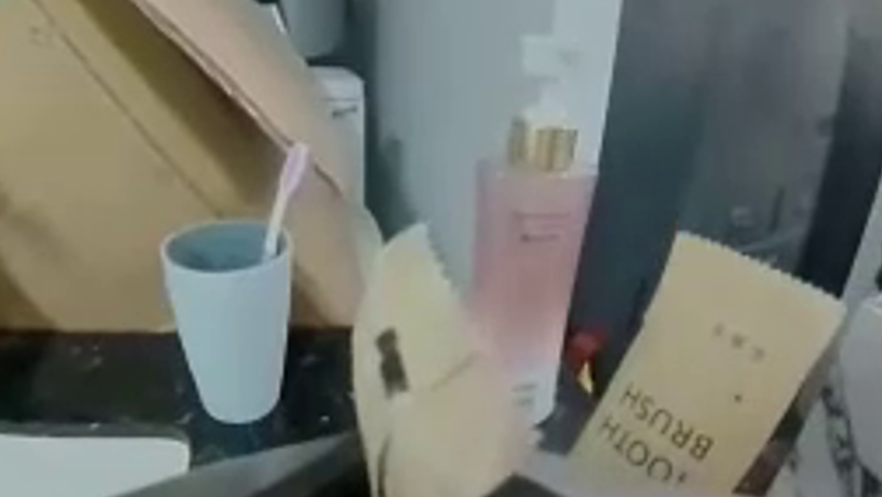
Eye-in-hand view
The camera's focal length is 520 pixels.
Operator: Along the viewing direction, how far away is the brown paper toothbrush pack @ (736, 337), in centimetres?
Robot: I'd say 12.1cm.
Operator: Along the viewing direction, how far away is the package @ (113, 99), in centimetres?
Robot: I'd say 32.4cm.
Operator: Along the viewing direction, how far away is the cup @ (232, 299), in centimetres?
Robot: I'd say 29.8cm.
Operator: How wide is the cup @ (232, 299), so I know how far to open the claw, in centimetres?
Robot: Around 6.7cm across.
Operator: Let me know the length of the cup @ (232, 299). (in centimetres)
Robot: 13.7cm end to end.
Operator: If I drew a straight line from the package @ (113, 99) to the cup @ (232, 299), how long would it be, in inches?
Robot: ~6.2in
